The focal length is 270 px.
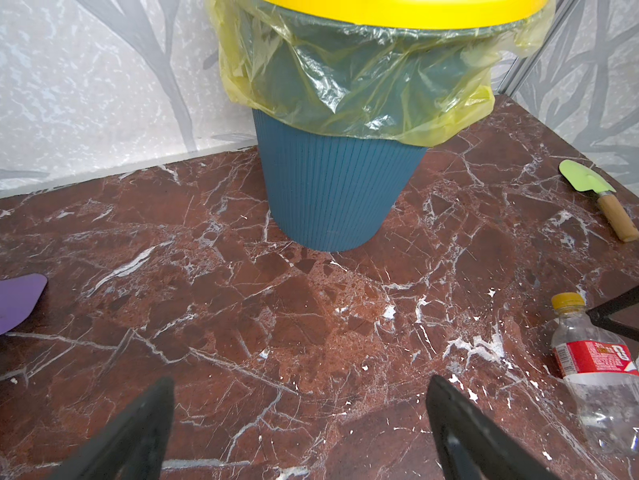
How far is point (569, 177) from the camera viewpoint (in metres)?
0.551

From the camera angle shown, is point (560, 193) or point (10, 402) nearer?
point (10, 402)

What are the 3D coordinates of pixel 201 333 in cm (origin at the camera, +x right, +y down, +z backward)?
(-15.0, 11.0, -32.8)

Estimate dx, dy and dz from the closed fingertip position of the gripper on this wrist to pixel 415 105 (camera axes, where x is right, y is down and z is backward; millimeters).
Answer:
(78, -143, -111)

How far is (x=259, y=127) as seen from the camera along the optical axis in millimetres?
295

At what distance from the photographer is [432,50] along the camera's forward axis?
0.570ft

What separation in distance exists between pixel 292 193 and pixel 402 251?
0.203 m

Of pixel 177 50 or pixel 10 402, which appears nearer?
pixel 10 402

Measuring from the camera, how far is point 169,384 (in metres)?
0.089

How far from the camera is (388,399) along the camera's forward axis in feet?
1.040

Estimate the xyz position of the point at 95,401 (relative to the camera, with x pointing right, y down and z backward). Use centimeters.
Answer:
(-24.7, 16.6, -27.8)

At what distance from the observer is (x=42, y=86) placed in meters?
0.353

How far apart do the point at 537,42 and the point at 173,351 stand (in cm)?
43.2

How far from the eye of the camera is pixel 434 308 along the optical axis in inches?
15.11

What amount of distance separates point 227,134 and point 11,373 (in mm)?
453

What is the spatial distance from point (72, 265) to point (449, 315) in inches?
20.82

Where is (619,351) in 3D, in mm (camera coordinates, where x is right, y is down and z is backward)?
(322, 113, -317)

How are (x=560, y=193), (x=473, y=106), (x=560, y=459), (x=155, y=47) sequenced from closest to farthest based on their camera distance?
1. (x=473, y=106)
2. (x=560, y=459)
3. (x=155, y=47)
4. (x=560, y=193)

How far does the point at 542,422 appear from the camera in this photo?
324mm

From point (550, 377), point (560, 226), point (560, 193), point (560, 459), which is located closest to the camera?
point (560, 459)

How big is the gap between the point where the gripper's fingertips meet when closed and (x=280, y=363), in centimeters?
24.8

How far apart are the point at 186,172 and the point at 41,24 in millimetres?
236

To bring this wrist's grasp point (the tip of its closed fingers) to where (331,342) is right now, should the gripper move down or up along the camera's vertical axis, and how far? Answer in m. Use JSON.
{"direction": "down", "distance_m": 0.070}

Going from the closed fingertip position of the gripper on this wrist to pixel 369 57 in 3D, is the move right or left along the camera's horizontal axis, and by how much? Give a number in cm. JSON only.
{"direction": "right", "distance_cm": 3.7}

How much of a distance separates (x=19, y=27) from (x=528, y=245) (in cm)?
76.8

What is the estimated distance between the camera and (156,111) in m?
0.443

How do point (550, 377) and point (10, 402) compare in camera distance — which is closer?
point (10, 402)
